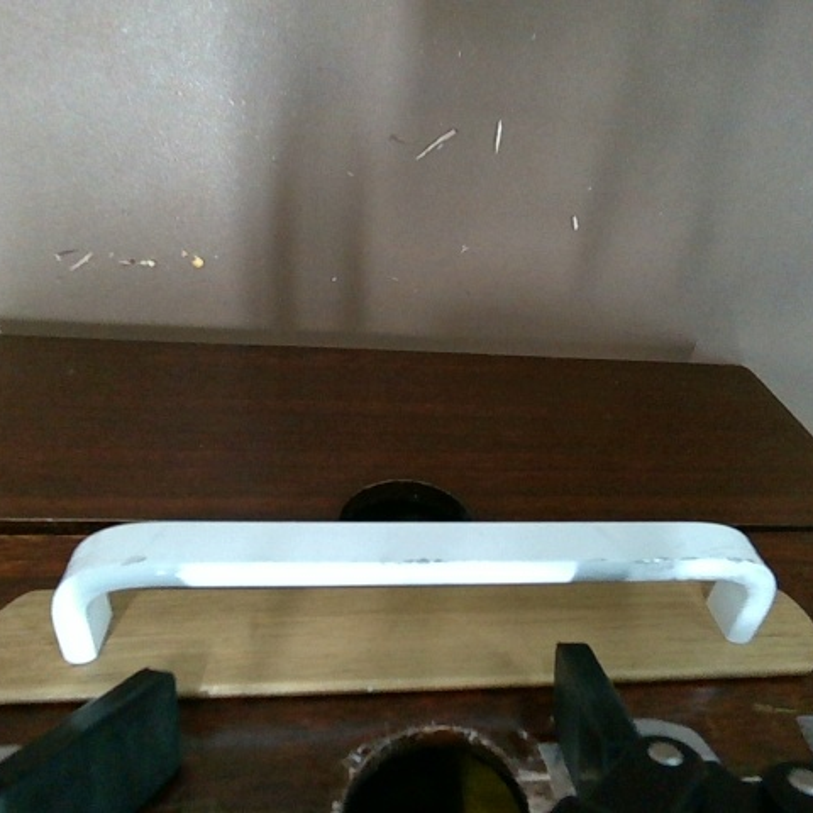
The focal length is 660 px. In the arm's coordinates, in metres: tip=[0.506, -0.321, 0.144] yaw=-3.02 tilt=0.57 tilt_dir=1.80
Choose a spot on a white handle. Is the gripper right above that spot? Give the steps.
White handle: at (148, 554)
Spot straight below the gripper: (362, 661)
Error right in the picture ≈ -0.043 m
Error up in the picture ≈ 0.041 m
Picture right, in the arm's axes = (cos(yaw), sin(yaw)) = (cos(-3.02), sin(-3.02)) = (-0.993, -0.121)
Picture up, in the arm's axes = (-sin(yaw), cos(yaw)) = (0.121, -0.993)
Move = error right × picture right + error up × picture up = -0.043 × (-0.993, -0.121) + 0.041 × (0.121, -0.993) = (0.048, -0.036) m
New position = tip + move = (0.506, -0.321) + (0.048, -0.036) = (0.554, -0.357) m
Distance to move = √(0.048² + (-0.036)²) = 0.060 m
Lined up (within 0.02 m)? 0.060 ≥ 0.02, so no
